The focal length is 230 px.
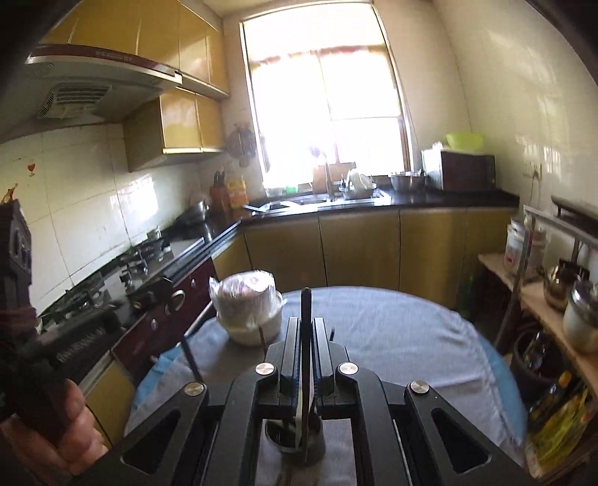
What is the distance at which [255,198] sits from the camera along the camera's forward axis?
5.717 feet

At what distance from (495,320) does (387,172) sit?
4.410 feet

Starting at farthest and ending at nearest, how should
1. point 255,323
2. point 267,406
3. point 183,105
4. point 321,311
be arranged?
point 183,105 → point 321,311 → point 255,323 → point 267,406

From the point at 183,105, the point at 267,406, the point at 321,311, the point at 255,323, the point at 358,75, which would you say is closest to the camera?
the point at 267,406

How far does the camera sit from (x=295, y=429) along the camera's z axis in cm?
27.4

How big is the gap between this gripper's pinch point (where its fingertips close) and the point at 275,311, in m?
0.443

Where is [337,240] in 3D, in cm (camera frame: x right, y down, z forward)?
(18.3, -12.3, 120.9)

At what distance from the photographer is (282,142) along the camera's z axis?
1606mm

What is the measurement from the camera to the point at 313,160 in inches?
61.13

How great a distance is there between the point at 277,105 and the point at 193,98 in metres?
0.662

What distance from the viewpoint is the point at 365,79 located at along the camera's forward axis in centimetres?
129.0

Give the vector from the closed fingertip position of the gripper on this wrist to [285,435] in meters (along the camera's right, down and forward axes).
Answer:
(-0.027, 0.213, 0.136)

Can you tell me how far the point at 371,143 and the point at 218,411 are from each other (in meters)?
1.851

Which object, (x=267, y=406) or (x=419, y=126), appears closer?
(x=267, y=406)

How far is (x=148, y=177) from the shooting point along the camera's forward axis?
1.146 metres

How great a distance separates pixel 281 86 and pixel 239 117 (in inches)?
16.07

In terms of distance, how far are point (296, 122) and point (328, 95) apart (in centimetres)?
33.6

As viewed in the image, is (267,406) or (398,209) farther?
(398,209)

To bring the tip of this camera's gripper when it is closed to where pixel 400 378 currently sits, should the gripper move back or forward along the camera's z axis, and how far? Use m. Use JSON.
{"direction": "forward", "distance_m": 0.274}

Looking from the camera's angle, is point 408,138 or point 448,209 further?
point 408,138

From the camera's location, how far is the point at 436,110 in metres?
1.231

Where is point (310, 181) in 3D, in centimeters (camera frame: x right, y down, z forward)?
(5.8, -63.6, 169.9)

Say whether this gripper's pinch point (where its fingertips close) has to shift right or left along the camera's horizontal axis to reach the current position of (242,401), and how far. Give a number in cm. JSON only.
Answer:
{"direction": "left", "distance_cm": 2.0}

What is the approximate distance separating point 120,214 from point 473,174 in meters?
2.095

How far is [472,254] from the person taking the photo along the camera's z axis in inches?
43.30

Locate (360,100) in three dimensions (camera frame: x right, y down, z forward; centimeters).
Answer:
(43.7, -123.7, 137.9)

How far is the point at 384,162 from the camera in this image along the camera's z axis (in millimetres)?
1594
